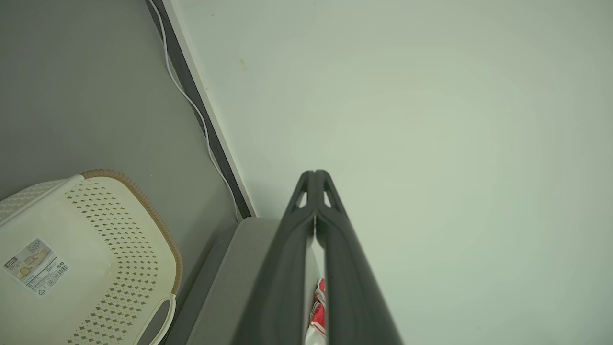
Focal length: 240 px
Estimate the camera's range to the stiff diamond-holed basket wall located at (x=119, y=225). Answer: 38.8 centimetres, roughly.
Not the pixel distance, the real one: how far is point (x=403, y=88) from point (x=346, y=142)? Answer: Around 19.8 centimetres.
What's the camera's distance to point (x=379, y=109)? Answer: It's about 58.9 centimetres away.
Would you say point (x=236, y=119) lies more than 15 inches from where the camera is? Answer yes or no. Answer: yes
